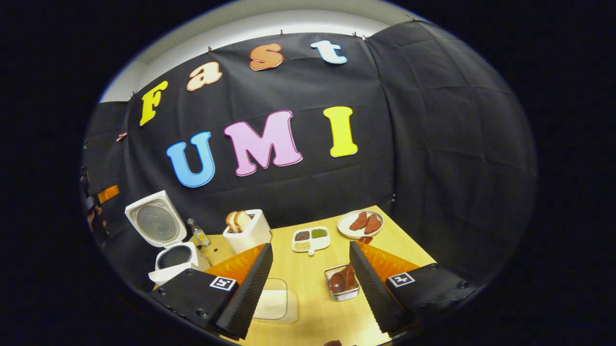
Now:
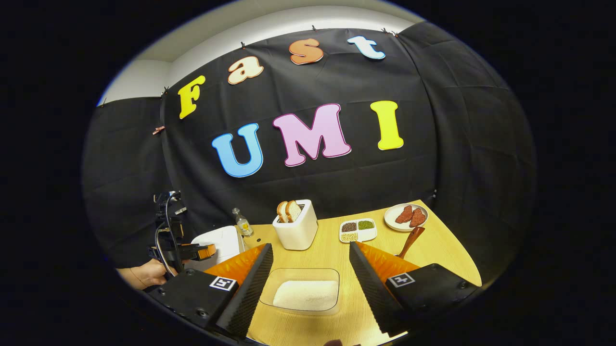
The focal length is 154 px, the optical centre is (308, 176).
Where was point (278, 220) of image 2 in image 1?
[228, 230]
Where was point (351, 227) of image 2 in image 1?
[304, 235]
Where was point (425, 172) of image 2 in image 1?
[381, 177]
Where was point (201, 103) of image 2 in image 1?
[161, 109]
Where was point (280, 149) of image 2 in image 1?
[231, 158]
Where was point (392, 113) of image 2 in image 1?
[347, 118]
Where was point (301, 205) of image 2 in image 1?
[251, 215]
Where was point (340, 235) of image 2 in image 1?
[293, 244]
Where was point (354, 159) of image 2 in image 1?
[306, 167]
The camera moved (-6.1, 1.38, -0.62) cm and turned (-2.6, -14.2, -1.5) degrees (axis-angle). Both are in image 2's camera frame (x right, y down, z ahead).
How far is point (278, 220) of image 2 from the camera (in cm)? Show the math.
Same point in image 1: (228, 230)
Lens distortion: too large to triangulate
Estimated depth ~ 60.0 cm
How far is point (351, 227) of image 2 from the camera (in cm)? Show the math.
Same point in image 1: (304, 235)
Lens distortion: too large to triangulate
Estimated depth ~ 63.2 cm
